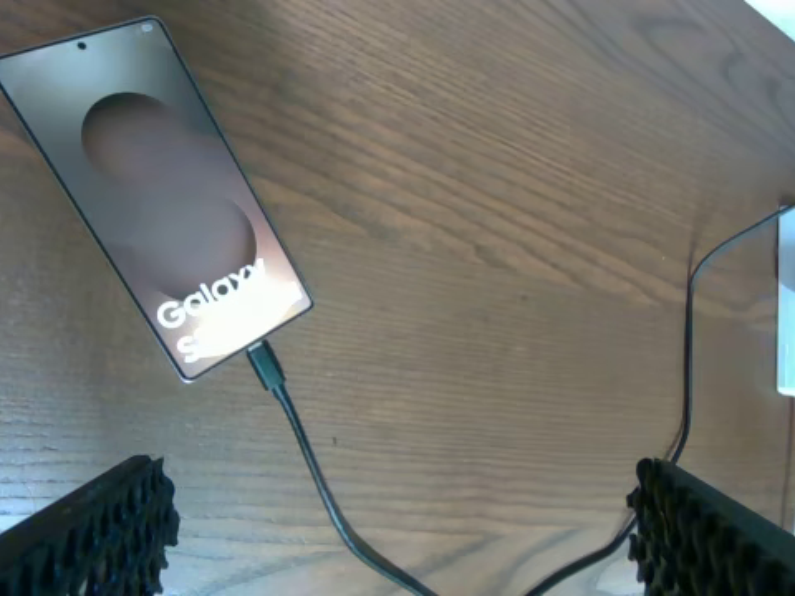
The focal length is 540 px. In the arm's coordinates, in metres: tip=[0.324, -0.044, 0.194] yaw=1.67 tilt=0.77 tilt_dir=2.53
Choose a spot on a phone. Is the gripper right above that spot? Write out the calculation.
Phone: at (100, 88)
Going straight down, the gripper lands at: (193, 399)
Gap right in the picture ~ -0.050 m
Gap up in the picture ~ 0.143 m
Picture right, in the arm's axes = (cos(yaw), sin(yaw)) = (cos(1.67), sin(1.67)) = (-0.099, 0.995)
Picture up, in the arm's axes = (-sin(yaw), cos(yaw)) = (-0.995, -0.099)
Move = gap right * picture right + gap up * picture up = -0.050 * (-0.099, 0.995) + 0.143 * (-0.995, -0.099) = (-0.137, -0.064) m
Goal = tip + move = (0.324, -0.044) + (-0.137, -0.064) = (0.187, -0.108) m
Distance to move = sqrt((-0.137)**2 + (-0.064)**2) = 0.151 m
Lined up (within 0.02 m)? 0.151 >= 0.02, so no
